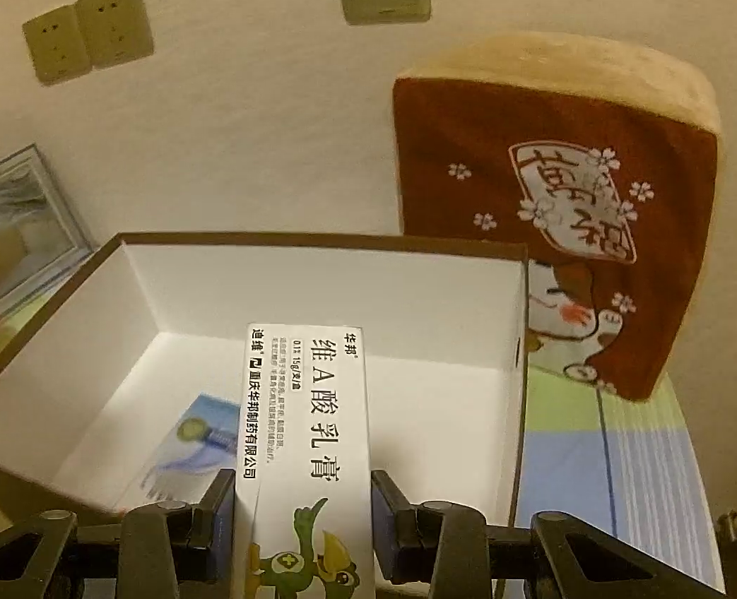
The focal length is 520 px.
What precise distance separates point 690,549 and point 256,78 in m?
0.572

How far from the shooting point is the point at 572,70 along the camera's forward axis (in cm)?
31.3

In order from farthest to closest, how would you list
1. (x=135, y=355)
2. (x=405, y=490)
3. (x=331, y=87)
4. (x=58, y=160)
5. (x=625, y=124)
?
1. (x=58, y=160)
2. (x=331, y=87)
3. (x=135, y=355)
4. (x=405, y=490)
5. (x=625, y=124)

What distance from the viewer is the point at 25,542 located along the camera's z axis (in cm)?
6.8

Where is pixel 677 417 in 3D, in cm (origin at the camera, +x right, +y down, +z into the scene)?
(25.0, 8.6, 36.2)

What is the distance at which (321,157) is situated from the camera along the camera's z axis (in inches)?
22.43

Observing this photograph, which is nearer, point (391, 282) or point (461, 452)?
point (461, 452)

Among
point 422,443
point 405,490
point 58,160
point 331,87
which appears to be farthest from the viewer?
point 58,160

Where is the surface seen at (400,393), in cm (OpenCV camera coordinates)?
(2.5, 7.2, 40.8)

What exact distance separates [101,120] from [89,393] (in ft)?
1.147

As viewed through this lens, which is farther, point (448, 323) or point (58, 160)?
point (58, 160)

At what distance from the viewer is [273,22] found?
483 mm

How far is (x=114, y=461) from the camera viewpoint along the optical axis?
37.2 cm

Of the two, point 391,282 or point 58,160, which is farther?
point 58,160

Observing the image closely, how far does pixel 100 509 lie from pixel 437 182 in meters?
0.308

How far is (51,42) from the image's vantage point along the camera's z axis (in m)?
0.492

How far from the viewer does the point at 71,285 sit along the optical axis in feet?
1.238

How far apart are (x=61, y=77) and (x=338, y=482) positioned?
0.622 metres

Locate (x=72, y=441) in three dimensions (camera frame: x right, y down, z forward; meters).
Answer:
(-0.245, 0.116, 0.379)

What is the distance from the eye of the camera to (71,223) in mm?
607

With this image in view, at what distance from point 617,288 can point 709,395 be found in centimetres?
53.1

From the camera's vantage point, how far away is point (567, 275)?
1.188 ft

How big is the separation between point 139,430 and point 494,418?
0.285 m
